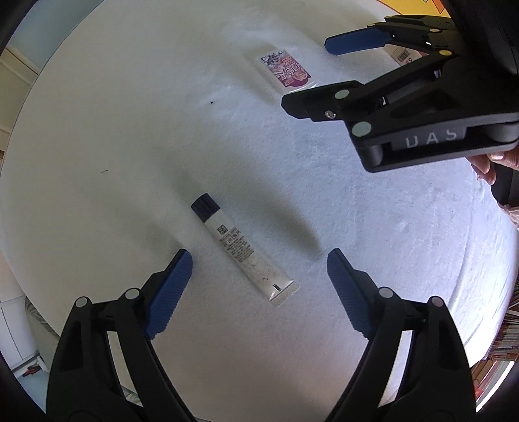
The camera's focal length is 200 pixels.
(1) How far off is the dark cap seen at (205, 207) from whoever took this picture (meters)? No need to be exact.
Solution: 0.11 m
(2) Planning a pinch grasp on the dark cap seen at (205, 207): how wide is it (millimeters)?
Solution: 13 mm
